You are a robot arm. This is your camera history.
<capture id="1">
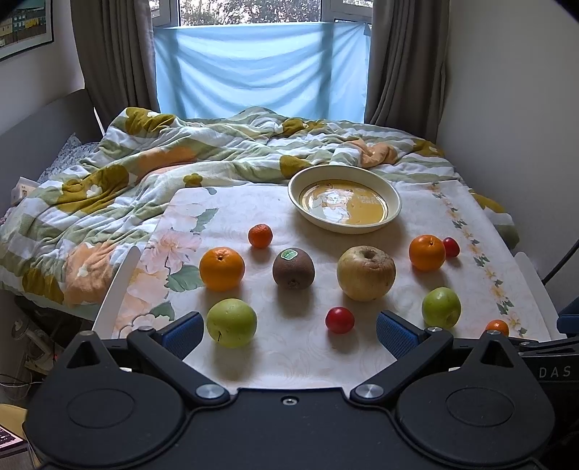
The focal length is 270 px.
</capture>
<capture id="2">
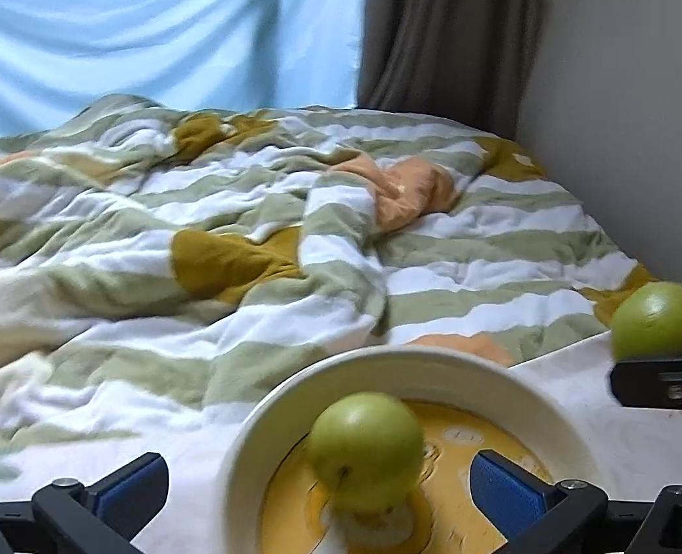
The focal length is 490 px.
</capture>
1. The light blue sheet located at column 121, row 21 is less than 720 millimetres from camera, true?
no
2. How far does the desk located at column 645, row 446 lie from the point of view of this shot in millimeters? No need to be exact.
264 millimetres
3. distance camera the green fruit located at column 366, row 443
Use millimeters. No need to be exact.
195 millimetres
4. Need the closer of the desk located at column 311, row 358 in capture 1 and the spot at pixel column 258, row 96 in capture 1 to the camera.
the desk located at column 311, row 358 in capture 1
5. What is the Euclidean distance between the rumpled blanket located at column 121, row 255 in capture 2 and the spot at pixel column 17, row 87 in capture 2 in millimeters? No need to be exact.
916 millimetres
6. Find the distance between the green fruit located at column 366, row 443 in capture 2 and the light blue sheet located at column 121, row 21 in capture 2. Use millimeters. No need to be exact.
1290 millimetres
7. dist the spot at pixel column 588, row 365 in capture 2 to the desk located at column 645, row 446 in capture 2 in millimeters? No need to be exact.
79 millimetres
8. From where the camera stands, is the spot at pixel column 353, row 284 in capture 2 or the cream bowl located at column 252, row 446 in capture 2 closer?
the cream bowl located at column 252, row 446 in capture 2
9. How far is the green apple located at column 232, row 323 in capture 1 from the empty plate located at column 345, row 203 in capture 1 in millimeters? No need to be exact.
305 millimetres
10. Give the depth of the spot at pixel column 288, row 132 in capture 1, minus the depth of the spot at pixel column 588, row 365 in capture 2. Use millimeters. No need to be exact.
854 millimetres
